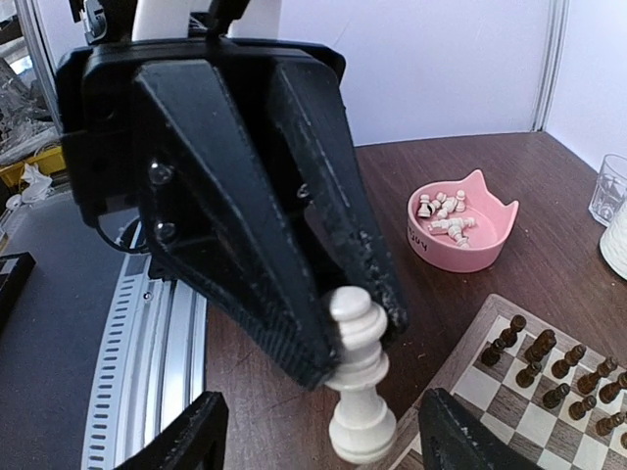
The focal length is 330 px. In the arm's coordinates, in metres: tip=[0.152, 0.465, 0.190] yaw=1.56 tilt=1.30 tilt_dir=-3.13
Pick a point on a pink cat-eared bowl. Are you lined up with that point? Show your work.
Pink cat-eared bowl: pixel (459, 230)
Spot straight below the gripper: (323, 409)
Gap right in the picture ≈ 0.153 m
Gap up in the picture ≈ 0.248 m
Picture right, in the arm's axes = (cos(yaw), sin(yaw)) = (cos(1.56), sin(1.56)) = (0.011, 1.000)
Picture up, in the arm's axes = (-sin(yaw), cos(yaw)) = (-1.000, 0.011)
Move = gap right * picture right + gap up * picture up = 0.153 * (0.011, 1.000) + 0.248 * (-1.000, 0.011) = (-0.246, 0.156) m
Target = tip + move = (0.152, 0.465) + (-0.246, 0.156) = (-0.094, 0.621) m
Distance to move = sqrt((-0.246)^2 + 0.156^2) = 0.291 m
Lined up (within 0.02 m)? 0.291 >= 0.02, so no
